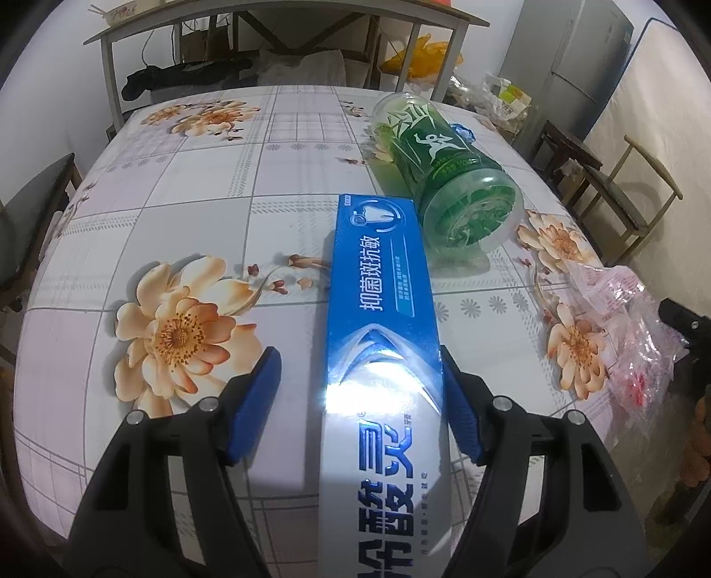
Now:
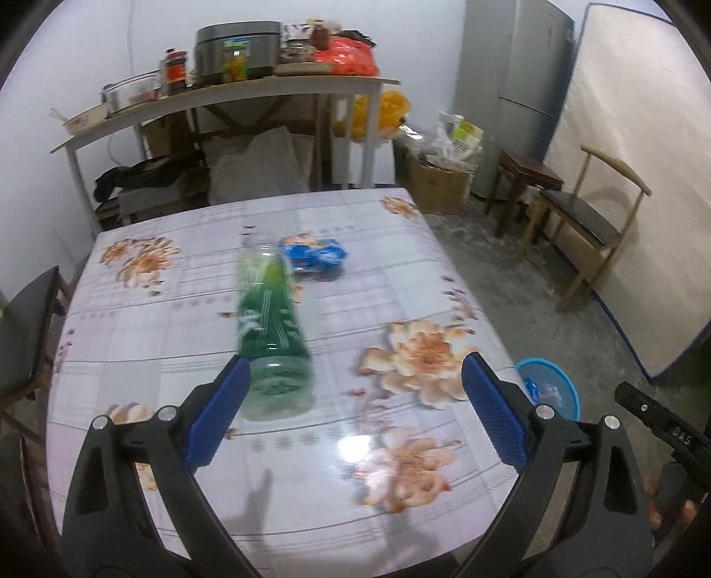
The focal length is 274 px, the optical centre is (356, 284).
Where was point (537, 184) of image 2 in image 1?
[577, 159]
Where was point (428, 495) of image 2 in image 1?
[599, 380]
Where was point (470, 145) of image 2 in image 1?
[516, 109]
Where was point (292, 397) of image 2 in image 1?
[466, 254]
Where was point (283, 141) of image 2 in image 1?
[336, 63]
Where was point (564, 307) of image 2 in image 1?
hidden
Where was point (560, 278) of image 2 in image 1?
hidden
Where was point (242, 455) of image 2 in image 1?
hidden
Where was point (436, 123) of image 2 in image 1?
[482, 82]
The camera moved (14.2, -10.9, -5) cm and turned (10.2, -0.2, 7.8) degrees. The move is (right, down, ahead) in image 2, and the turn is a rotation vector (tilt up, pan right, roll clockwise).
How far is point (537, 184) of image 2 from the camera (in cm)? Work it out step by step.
In image 1: (577, 159)
Lens distortion: too large to triangulate
Depth ≈ 110.9 cm
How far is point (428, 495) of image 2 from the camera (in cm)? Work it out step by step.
In image 1: (599, 380)
Lens distortion: too large to triangulate
Depth ≈ 17.8 cm
